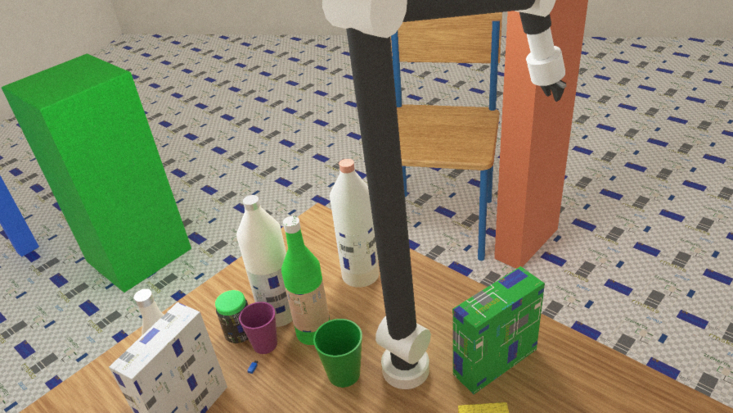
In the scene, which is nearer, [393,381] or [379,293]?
[393,381]

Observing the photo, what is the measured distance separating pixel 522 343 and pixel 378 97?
61.3 centimetres

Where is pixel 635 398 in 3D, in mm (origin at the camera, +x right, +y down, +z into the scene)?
(488, 348, 1104)

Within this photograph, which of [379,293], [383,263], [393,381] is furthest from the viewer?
[379,293]

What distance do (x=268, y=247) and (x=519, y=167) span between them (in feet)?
3.81

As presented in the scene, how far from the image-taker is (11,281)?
2.55 meters

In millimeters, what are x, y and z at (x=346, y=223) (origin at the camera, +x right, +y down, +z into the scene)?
(-42, 35, 1280)

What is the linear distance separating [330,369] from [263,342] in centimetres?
17.3

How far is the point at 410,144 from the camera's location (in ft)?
7.44

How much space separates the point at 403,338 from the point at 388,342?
3.3 cm

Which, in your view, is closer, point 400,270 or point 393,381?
point 400,270

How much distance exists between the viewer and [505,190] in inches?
85.68

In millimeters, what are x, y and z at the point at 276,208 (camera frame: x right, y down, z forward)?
(-416, 9, 2800)

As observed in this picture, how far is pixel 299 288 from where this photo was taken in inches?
46.04

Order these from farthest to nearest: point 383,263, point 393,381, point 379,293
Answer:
point 379,293, point 393,381, point 383,263

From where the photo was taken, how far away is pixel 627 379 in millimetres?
1137

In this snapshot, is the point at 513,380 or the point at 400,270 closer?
the point at 400,270

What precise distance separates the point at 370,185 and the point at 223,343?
23.48 inches

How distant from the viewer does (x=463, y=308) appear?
1066 millimetres

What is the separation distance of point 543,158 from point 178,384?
58.96 inches

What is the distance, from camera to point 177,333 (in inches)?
40.80

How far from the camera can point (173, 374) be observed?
1.05 m

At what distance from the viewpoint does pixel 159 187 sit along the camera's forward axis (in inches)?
93.68
